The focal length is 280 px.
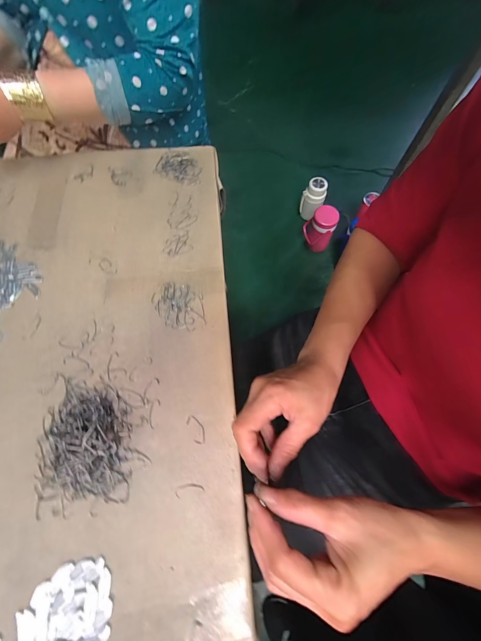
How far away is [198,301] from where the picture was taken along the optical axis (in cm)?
42.6

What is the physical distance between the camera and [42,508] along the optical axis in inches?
12.99

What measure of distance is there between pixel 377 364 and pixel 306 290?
0.978m

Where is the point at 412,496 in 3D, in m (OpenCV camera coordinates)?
(0.209, 0.213, 0.344)

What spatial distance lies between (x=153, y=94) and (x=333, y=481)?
646 millimetres

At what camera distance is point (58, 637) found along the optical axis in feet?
0.954

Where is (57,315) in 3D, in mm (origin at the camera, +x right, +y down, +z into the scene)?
(-269, -7, 416)

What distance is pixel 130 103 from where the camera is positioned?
44.3cm

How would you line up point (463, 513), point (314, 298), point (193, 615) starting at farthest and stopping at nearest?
point (314, 298), point (193, 615), point (463, 513)

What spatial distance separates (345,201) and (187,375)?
140.7 cm

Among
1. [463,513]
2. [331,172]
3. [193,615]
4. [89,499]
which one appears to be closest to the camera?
[463,513]

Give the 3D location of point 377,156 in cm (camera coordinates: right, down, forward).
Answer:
(81.0, -97.1, 164.7)

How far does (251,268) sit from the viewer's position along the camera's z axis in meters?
1.357

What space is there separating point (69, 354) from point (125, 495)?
199 mm

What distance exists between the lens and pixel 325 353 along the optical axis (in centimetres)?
27.8

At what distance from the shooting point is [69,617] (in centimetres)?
29.7

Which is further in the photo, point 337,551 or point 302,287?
point 302,287

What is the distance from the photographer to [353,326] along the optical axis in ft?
0.961

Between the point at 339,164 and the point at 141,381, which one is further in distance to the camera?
the point at 339,164

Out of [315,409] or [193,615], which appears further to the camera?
[193,615]

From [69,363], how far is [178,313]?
163 mm

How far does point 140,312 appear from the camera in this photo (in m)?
0.417

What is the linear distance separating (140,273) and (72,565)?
36.6cm
